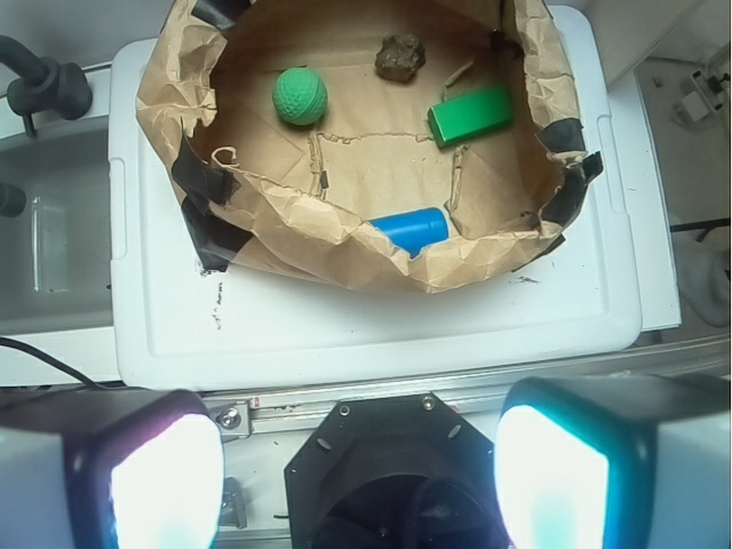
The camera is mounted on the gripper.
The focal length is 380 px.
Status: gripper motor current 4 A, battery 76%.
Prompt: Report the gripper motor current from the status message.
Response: 4 A

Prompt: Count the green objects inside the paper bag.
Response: Two

Prompt: what is distance of the rock at [400, 55] to the camera
Response: 30 cm

Prompt: Tell me if the spot at pixel [352, 95] is nearer to the camera than 80 cm. Write 1 for yes and 0 for no.
Response: 1

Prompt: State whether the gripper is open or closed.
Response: Open

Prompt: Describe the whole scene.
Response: A torn brown paper bag with black tape on its edges sits open on a white plastic surface, holding a few small items, including a green textured ball and a blue cylinder. A grey basin with a dark tap is on the left, and the glowing gripper fingers are at the bottom of the view.

Prompt: The rock at [400, 55] and the spot at pixel [590, 209]: distance?
Response: 21 cm

Prompt: The spot at pixel [439, 85] to the spot at pixel [492, 157], how far?
Response: 8 cm

